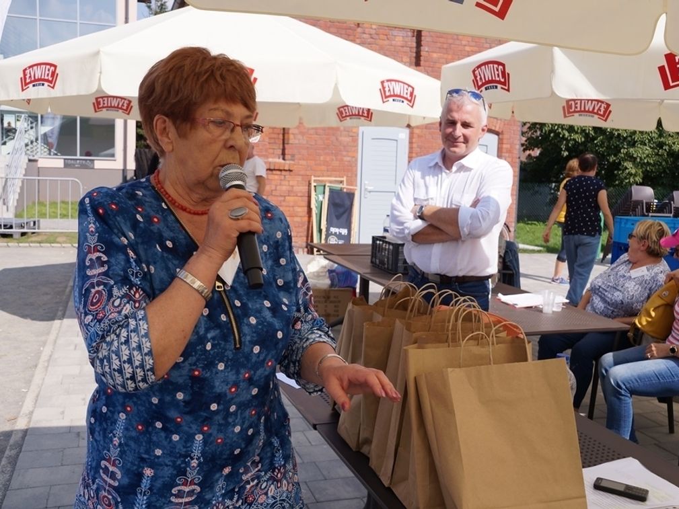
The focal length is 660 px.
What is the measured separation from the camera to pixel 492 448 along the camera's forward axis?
1716mm

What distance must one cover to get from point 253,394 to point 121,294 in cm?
43

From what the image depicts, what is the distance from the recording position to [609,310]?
5.05 m

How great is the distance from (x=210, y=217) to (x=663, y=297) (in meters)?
3.88

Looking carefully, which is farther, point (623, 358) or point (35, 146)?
point (35, 146)

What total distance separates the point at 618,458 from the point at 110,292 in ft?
6.04

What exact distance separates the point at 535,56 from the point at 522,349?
3.78 metres

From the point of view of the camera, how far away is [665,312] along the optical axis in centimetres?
435

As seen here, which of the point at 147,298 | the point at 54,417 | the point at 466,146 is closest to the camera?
the point at 147,298

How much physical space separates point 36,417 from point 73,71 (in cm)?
327

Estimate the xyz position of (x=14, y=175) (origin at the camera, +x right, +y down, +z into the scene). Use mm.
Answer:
(-8984, -2177, 18383)

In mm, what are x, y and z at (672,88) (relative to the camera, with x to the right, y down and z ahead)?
(2358, -1177, 4622)

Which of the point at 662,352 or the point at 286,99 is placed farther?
the point at 286,99

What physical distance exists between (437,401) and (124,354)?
83 centimetres

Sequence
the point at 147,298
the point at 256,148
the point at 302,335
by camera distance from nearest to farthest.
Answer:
the point at 147,298 → the point at 302,335 → the point at 256,148

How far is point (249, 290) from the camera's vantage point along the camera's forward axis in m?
1.61

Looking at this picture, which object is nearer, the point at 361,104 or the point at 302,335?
the point at 302,335

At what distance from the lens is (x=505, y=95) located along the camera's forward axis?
18.3 ft

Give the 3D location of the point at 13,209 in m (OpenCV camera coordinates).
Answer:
(-8.45, -1.17, 17.25)

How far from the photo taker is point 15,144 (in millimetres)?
19659

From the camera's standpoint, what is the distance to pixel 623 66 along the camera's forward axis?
4795 millimetres

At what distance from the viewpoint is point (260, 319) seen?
1.61 meters

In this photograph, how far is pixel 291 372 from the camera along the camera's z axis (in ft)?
6.09
